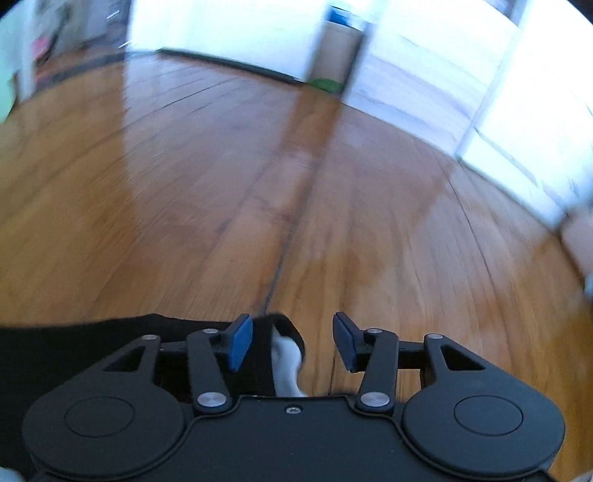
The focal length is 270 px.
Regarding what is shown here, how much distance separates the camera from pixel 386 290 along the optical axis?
0.958ft

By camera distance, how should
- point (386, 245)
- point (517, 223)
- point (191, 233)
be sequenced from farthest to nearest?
1. point (517, 223)
2. point (386, 245)
3. point (191, 233)

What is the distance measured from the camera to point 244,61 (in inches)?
32.00

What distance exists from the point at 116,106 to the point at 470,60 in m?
0.988

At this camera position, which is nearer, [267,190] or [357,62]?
[267,190]

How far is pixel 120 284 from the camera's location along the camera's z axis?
20.7cm

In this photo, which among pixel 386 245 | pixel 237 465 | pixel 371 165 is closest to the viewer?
pixel 237 465

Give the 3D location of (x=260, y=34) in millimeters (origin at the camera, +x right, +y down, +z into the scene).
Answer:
(-108, -773, 733)

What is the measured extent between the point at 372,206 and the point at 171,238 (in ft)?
0.943

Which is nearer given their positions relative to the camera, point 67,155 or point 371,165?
point 67,155

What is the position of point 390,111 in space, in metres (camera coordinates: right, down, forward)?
(0.323, -0.469, 0.770)

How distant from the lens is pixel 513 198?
0.807m

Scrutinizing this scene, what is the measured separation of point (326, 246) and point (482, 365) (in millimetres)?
253

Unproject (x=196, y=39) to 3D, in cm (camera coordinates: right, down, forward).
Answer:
(-37.1, -84.4, 78.6)

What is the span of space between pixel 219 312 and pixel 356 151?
45.7 centimetres

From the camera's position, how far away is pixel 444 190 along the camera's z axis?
1.847ft

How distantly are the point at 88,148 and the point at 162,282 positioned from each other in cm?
29.4

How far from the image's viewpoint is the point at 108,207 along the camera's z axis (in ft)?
0.849

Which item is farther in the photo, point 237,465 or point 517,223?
point 517,223

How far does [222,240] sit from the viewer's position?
0.275m

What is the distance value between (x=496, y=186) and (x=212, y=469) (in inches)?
45.03

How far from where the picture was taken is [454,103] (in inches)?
26.64

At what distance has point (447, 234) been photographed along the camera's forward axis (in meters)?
0.422
